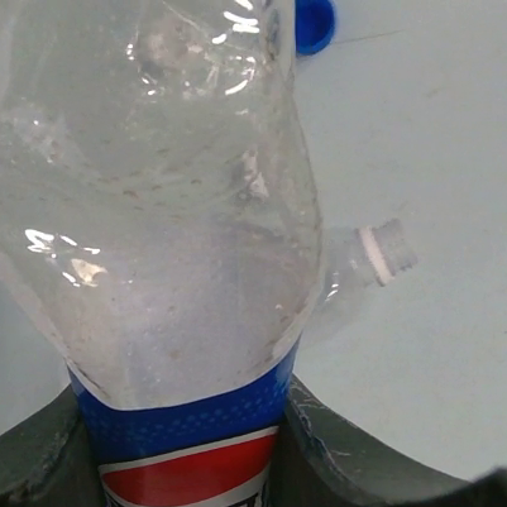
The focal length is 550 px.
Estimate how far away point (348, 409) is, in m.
0.320
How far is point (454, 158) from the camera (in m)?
0.290
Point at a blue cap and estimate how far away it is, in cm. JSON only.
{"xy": [307, 32], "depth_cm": 30.8}
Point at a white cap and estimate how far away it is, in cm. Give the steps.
Location: (390, 256)
Endpoints: (367, 259), (406, 241)
Apparent span = √((406 - 367)² + (259 - 241)²) = 43 px
True span ≈ 2.3 cm
Depth = focal length × true span / apparent span = 550 × 2.3 / 43 = 29.4 cm
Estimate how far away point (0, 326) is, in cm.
40.9
